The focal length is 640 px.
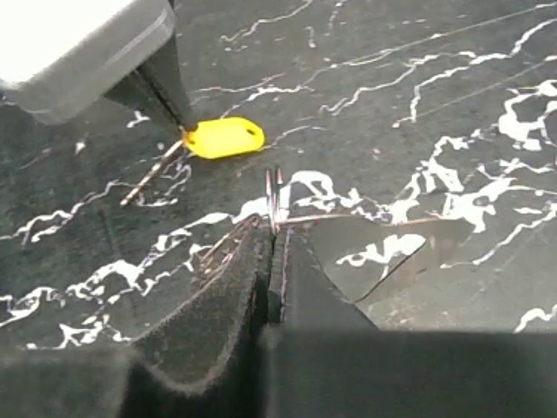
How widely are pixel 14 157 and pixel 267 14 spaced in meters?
0.156

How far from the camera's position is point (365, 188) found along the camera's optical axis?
12.61 inches

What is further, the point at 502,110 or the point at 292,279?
the point at 502,110

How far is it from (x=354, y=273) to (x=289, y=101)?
0.098 meters

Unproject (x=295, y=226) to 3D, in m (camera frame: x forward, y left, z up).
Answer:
(0.319, -0.009, -0.008)

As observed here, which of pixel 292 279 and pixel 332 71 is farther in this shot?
pixel 332 71

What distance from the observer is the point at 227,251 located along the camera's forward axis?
1.032 ft

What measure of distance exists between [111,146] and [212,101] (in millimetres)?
57

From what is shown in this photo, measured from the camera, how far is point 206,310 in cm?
9.5

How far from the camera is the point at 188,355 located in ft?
0.252

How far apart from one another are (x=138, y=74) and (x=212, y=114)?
0.095 meters

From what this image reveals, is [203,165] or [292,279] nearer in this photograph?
[292,279]

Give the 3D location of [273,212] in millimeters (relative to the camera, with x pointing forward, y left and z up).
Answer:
(318, 2, -1)

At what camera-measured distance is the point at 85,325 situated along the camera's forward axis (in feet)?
1.022

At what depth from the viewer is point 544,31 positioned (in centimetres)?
33.9

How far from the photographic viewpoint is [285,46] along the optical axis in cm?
34.9

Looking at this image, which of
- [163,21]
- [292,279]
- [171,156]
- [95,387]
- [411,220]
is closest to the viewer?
[95,387]

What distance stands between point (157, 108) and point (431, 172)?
5.48 inches

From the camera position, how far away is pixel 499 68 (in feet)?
1.097

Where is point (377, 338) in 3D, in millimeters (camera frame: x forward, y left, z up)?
(34, -5, -7)

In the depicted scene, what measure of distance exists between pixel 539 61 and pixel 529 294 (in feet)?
0.415

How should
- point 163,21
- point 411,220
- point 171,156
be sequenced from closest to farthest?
point 163,21, point 411,220, point 171,156

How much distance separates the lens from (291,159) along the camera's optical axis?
0.328 m
